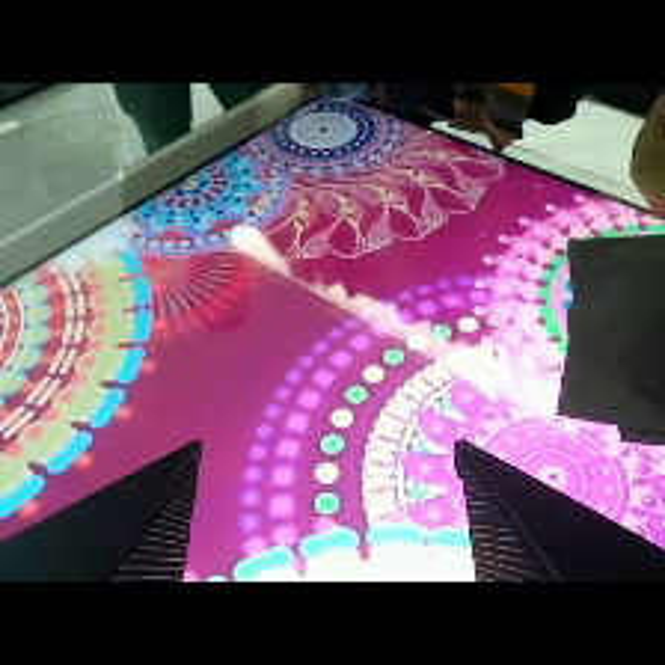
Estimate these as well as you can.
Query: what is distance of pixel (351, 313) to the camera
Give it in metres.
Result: It's about 0.815 metres away.
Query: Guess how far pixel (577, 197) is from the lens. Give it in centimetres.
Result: 92.3 centimetres.
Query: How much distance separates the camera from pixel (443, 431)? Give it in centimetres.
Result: Maybe 69.0 centimetres.
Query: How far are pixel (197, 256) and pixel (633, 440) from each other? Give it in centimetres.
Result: Roughly 54.8 centimetres in a straight line.
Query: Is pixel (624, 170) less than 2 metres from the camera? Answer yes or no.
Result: yes
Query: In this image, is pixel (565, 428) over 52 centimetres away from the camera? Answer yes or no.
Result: yes
